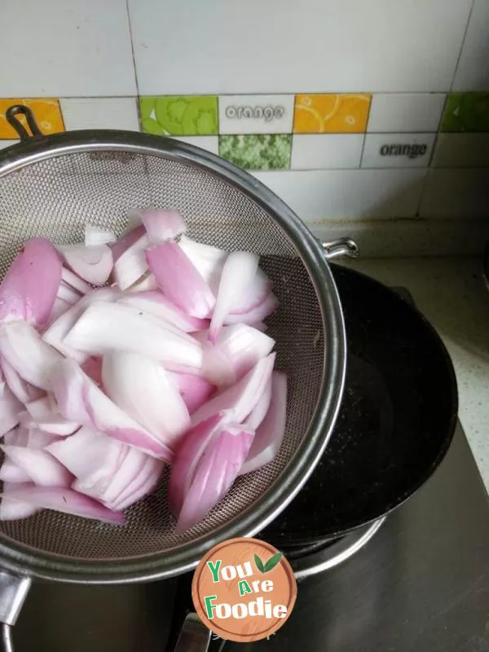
the chopped onion piece at pixel [132, 337] end-to-end length:
6.0cm
the chopped onion piece at pixel [132, 337] distance from lens:
43.8cm
